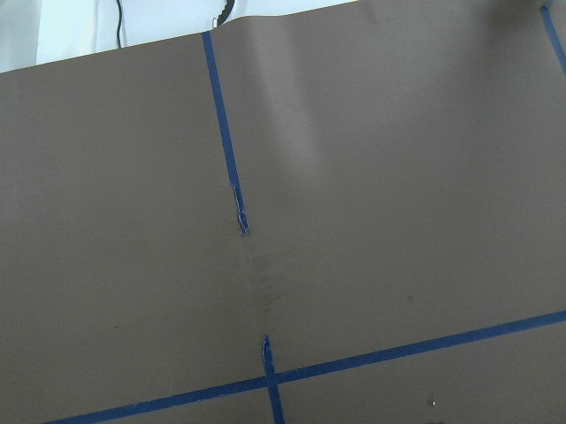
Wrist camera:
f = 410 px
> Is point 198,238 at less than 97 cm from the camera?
Yep.
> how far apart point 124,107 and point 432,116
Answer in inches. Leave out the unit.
13.9
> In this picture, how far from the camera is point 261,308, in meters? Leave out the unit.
0.417
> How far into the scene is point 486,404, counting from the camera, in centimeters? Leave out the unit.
38.7
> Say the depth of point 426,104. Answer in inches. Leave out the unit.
18.3
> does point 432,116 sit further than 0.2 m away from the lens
Yep.
